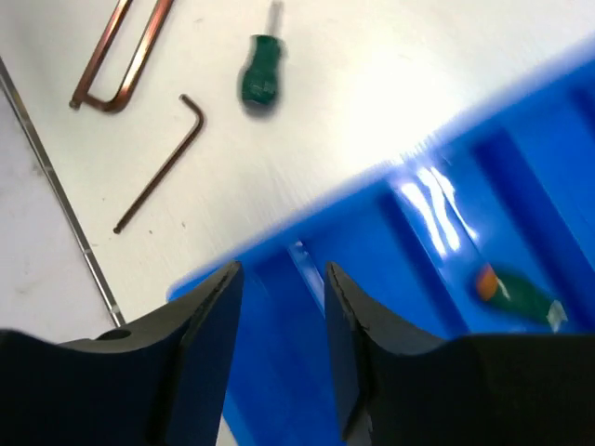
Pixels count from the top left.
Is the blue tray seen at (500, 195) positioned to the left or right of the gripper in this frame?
right
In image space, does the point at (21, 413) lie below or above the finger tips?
below
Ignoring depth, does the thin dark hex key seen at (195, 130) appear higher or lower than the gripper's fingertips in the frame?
higher
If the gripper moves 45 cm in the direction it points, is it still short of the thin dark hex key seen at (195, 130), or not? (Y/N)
N
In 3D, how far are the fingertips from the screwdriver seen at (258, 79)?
19.9 cm
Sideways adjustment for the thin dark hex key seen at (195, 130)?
left 8.9 cm
